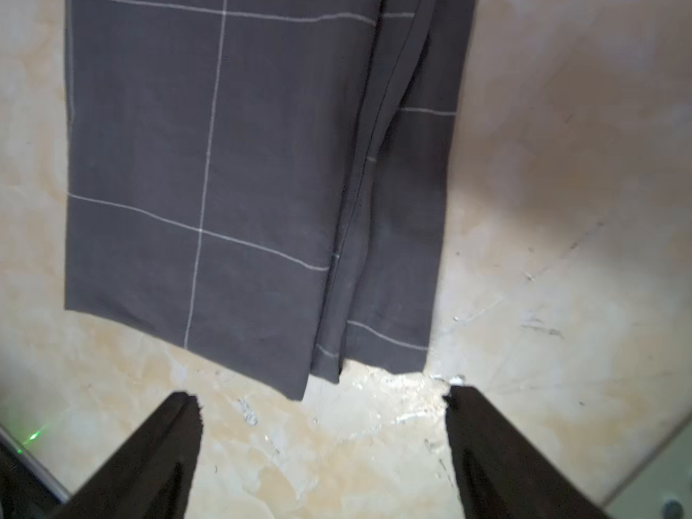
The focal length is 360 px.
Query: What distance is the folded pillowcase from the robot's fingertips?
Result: 11 centimetres
